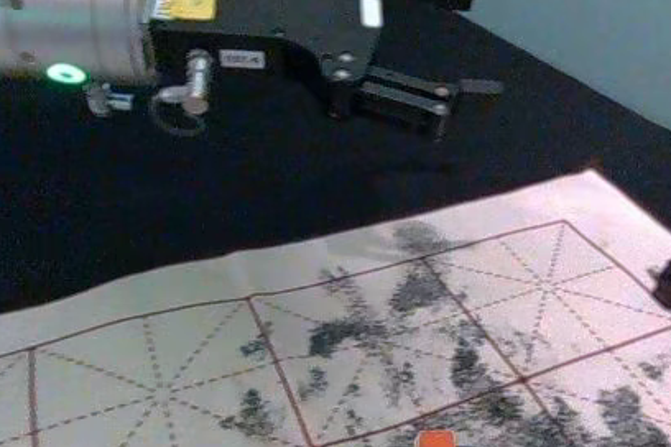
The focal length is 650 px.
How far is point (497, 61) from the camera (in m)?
0.604
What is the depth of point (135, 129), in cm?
46.0
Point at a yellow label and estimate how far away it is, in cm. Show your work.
Location: (188, 0)
Edge pixels: (163, 0), (216, 0)
Size in pixels = 216 − 163 = 53 px
True size ≈ 2.1 cm
Distance from the camera = focal length × true size ÷ size in pixels = 650 × 2.1 ÷ 53 = 25.8 cm
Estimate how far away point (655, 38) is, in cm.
49.5
